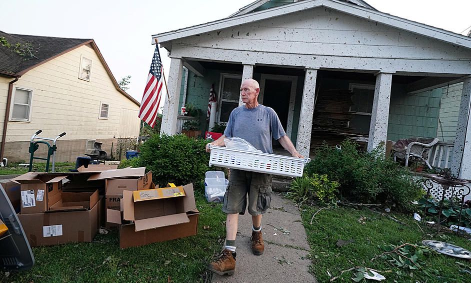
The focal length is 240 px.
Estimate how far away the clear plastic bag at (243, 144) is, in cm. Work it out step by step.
Edges: (224, 144), (261, 150)
Actual span ≈ 36.4 cm
Apparent span = √((261 − 224)² + (150 − 144)²) = 37 px
Depth = focal length × actual span ÷ apparent span = 240 × 36.4 ÷ 37 = 236.1 cm
